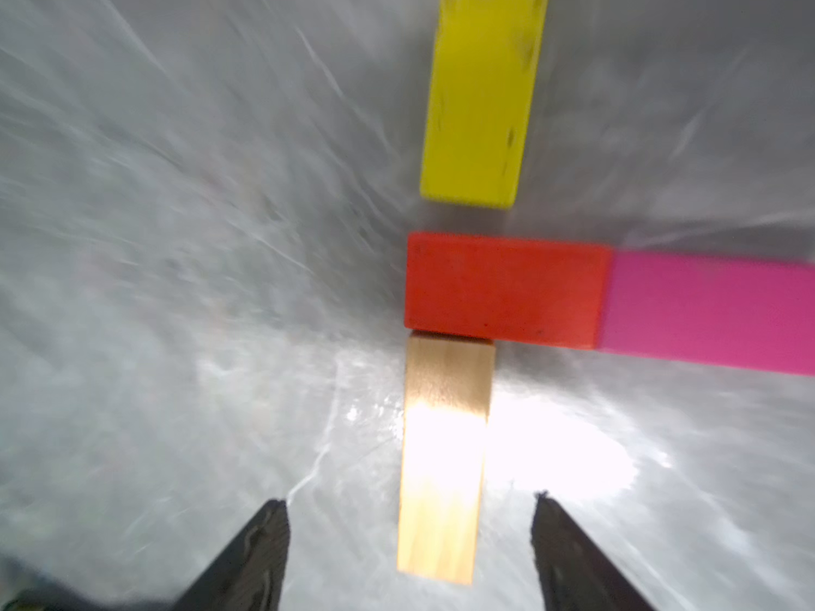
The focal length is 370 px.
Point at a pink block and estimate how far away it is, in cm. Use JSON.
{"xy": [697, 309], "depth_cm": 10.4}
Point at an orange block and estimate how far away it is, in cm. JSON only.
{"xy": [497, 288], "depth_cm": 11.3}
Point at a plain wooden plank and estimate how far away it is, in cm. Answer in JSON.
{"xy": [450, 366], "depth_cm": 12.1}
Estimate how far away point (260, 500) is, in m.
0.166
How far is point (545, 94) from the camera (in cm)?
11.3
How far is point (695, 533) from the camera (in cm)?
13.0
